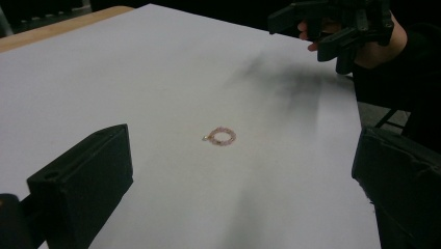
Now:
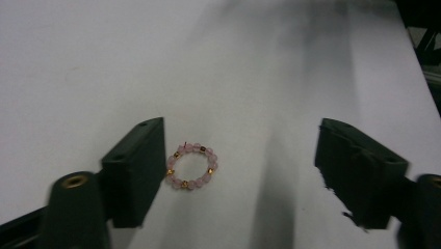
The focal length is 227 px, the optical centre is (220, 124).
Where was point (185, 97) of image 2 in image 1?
[221, 109]
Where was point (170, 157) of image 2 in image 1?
[212, 131]
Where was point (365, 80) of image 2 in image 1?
[323, 116]
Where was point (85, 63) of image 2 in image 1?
[170, 88]
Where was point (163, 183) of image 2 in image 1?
[208, 140]
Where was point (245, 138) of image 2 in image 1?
[251, 130]
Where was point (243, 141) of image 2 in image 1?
[250, 131]
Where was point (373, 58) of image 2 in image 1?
[331, 107]
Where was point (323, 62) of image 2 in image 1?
[300, 105]
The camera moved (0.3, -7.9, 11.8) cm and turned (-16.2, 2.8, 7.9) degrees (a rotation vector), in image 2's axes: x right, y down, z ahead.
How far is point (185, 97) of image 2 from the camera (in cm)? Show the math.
In image 1: (221, 109)
Lens distortion: small
Corrected for the turn = (221, 109) rotated by (16.2, -2.8, -7.9) degrees = (203, 42)
Shift in y = 42 - 97 = -55 px
Pixels from centre = 42 - 124 = -82 px
Depth = (focal length * move down - pixels from centre * move ahead) / shift = (227 * (-7.9) - (-82) * 11.8) / (-55) = (-1793.3 - (-967.6)) / (-55) = -825.7 / (-55) = 15.0 cm
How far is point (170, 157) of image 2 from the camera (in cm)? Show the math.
In image 1: (212, 131)
Lens distortion: small
Corrected for the turn = (212, 131) rotated by (16.2, -2.8, -7.9) degrees = (197, 68)
Shift in y = 68 - 157 = -89 px
Pixels from centre = 68 - 124 = -56 px
Depth = (focal length * move down - pixels from centre * move ahead) / shift = (227 * (-7.9) - (-56) * 11.8) / (-89) = (-1793.3 - (-660.8)) / (-89) = -1132.5 / (-89) = 12.7 cm
